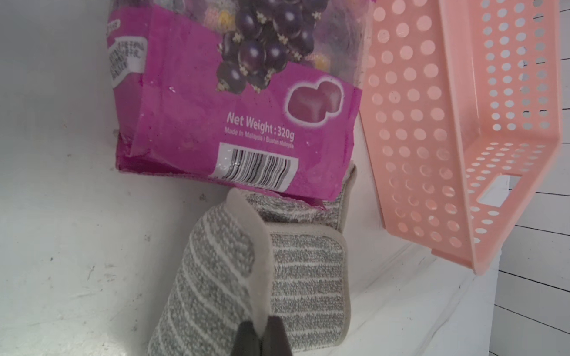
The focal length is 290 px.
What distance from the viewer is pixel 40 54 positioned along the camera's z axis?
118 mm

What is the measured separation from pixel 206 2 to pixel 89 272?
0.137m

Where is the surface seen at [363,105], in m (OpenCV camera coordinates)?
(0.066, -0.059, 0.261)

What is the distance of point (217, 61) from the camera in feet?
0.407

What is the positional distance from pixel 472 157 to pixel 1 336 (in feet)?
1.556

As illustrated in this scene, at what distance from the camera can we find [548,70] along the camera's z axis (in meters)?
0.370

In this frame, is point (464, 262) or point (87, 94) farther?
point (464, 262)

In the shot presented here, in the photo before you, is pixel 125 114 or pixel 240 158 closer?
pixel 125 114

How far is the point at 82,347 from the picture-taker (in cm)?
14.4

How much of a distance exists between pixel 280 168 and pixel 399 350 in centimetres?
31.5

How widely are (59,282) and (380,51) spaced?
0.816 ft

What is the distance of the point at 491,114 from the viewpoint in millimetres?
422

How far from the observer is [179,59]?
11.2cm

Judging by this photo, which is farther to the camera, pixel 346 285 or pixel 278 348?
pixel 346 285

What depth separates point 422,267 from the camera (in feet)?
1.260

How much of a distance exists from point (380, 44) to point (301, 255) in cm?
15.7

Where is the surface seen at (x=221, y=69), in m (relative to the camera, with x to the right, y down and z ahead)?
(-0.028, -0.045, 0.125)

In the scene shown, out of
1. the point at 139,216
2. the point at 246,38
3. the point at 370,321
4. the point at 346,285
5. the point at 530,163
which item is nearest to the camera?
the point at 246,38

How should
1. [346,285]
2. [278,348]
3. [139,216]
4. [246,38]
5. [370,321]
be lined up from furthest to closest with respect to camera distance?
[370,321] > [346,285] > [139,216] > [246,38] > [278,348]

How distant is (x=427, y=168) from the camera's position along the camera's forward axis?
9.72 inches

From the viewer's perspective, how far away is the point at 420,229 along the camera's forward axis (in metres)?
0.281

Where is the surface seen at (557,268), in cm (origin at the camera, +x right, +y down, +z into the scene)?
(42.9, 13.4, 54.1)

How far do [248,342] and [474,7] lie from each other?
1.459ft
